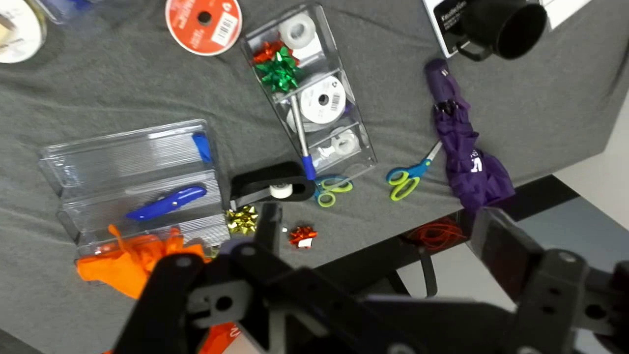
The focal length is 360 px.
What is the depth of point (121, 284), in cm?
60.7
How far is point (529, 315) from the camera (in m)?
0.081
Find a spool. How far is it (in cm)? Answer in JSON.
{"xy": [204, 22], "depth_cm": 49.8}
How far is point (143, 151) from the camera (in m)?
0.610
